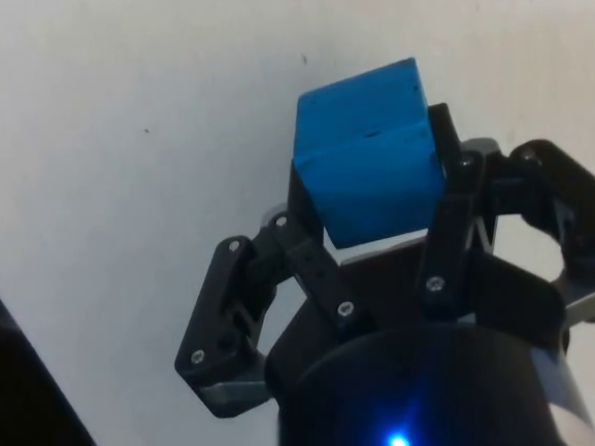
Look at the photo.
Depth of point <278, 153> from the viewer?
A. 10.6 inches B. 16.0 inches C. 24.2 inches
B
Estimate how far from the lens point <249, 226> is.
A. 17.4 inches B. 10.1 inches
A
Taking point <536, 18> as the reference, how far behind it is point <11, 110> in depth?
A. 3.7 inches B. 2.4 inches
B
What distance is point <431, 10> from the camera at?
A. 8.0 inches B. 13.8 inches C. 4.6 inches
B
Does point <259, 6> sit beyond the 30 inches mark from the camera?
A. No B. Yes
A
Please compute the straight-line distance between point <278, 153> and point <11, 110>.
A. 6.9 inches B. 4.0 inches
A
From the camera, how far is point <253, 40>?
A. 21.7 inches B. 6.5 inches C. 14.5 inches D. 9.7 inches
C
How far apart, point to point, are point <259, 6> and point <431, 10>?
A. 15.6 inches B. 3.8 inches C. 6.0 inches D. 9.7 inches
B
